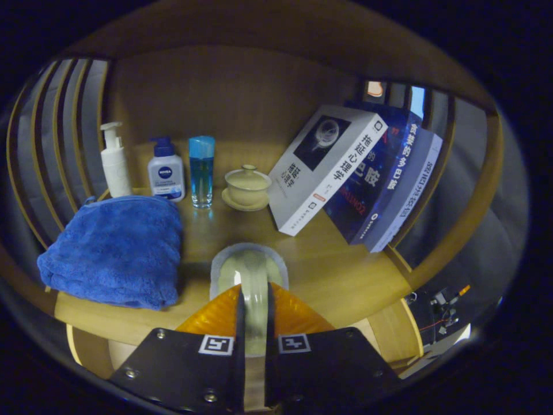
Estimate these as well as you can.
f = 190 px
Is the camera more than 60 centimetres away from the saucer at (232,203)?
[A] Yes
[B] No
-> [B] No
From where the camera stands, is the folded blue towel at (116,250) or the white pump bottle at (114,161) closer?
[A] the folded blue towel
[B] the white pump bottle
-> [A] the folded blue towel
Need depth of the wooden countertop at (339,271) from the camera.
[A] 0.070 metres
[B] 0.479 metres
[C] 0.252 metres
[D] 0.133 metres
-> [C] 0.252 metres
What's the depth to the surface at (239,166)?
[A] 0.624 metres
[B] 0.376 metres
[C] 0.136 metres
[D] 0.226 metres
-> [B] 0.376 metres
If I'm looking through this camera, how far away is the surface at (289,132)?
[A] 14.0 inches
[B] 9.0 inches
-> [A] 14.0 inches
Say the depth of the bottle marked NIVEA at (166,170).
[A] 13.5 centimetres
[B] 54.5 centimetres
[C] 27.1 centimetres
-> [C] 27.1 centimetres
